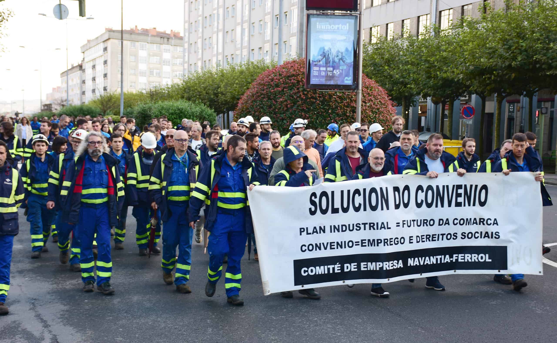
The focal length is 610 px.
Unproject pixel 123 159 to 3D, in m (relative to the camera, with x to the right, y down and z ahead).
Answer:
(-2.48, -0.19, 9.72)

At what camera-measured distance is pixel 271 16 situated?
210 ft

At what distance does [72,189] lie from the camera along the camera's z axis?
6.88m

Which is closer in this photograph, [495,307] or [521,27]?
[495,307]

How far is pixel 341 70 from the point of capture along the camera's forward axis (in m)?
15.6

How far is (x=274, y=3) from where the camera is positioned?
207ft

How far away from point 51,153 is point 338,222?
5.38m

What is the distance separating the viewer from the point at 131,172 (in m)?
8.52

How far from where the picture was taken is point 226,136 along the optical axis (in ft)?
29.6

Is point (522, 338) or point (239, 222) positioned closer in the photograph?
point (522, 338)

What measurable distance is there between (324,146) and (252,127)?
4.95ft

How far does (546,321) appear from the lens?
5.83m

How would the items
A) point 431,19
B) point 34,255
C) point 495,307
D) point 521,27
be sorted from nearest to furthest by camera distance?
point 495,307, point 34,255, point 521,27, point 431,19

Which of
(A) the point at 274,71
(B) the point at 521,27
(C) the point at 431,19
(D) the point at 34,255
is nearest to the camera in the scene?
(D) the point at 34,255

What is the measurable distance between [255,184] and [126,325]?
192cm

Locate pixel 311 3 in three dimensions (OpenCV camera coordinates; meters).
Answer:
(0.83, -4.22, 15.22)

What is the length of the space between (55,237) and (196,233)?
235 cm

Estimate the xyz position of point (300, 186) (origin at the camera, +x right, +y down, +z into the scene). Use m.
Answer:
(0.24, 0.16, 6.61)

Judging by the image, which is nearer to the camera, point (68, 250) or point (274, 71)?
point (68, 250)

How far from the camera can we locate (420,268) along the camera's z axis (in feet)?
22.3

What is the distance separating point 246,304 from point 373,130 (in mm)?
5325

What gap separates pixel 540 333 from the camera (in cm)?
548

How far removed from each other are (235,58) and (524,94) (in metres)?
48.5
